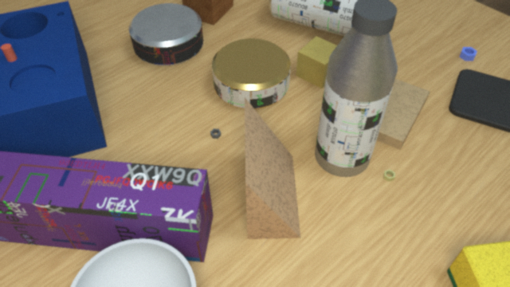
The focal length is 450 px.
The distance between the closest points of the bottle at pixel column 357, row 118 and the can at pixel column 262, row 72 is 66 millimeters.
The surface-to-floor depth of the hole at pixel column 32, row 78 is 4 millimeters.
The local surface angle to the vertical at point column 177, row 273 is 30°.
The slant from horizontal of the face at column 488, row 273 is 0°.
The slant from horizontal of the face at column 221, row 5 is 90°.
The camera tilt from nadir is 40°.
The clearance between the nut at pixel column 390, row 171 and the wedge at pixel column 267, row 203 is 83 millimeters.
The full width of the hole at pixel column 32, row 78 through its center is 40 millimeters.
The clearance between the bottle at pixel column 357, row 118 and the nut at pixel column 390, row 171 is 16 millimeters.
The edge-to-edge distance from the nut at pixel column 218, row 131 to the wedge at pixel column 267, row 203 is 37 millimeters.
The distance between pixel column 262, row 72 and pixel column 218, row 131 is 78 millimeters.
